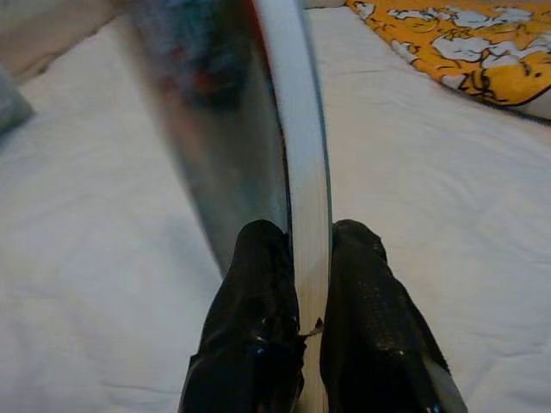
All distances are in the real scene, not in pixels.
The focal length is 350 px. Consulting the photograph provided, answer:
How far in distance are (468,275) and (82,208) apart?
391 millimetres

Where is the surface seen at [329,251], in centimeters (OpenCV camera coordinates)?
(1.0, 1.0, 7.1)

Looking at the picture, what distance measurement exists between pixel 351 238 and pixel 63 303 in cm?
29.3

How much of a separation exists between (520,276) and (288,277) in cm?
35.2

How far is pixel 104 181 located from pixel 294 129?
391mm

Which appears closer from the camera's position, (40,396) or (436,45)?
(40,396)

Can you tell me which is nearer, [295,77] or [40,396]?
[295,77]

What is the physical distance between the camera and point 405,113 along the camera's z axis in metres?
0.568

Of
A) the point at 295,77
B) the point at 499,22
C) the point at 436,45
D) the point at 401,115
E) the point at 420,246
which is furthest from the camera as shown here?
the point at 499,22

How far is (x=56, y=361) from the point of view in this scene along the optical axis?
25.7cm

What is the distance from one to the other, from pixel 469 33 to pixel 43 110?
0.957m

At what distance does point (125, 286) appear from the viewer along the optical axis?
0.298 meters

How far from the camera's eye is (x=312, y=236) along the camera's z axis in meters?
0.070

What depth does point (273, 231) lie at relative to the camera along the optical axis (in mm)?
78

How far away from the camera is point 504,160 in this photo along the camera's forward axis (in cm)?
47.2

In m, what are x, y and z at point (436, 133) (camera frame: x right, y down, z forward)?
(0.236, -0.104, 0.521)

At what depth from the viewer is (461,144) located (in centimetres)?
50.1

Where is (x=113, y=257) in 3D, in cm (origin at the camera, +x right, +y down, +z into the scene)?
(-15.1, 5.0, 32.0)

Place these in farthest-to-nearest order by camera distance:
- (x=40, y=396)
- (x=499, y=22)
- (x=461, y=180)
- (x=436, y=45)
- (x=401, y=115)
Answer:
1. (x=499, y=22)
2. (x=436, y=45)
3. (x=401, y=115)
4. (x=461, y=180)
5. (x=40, y=396)

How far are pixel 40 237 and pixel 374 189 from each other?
355mm

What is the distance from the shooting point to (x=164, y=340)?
271 mm

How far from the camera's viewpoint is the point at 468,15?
104.0 centimetres

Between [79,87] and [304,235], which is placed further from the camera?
[79,87]
